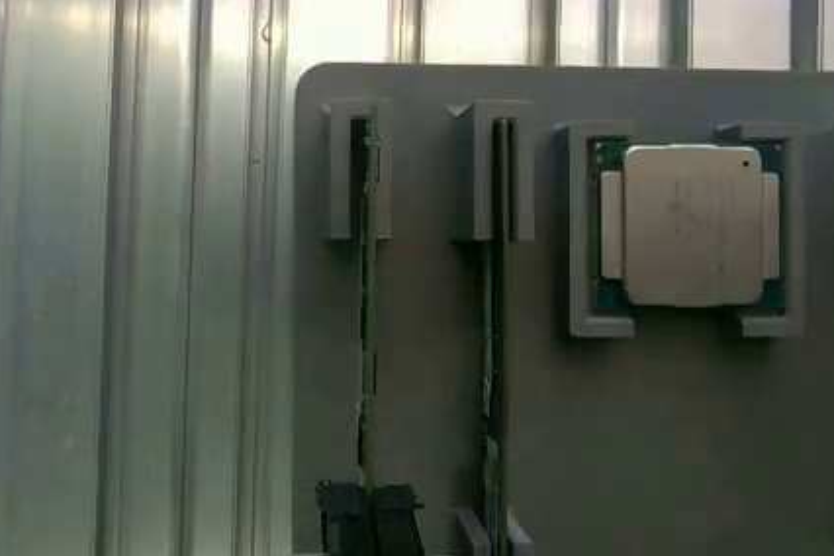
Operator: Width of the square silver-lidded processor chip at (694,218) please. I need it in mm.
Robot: 38 mm
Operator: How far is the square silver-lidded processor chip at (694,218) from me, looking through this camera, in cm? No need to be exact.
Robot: 20 cm
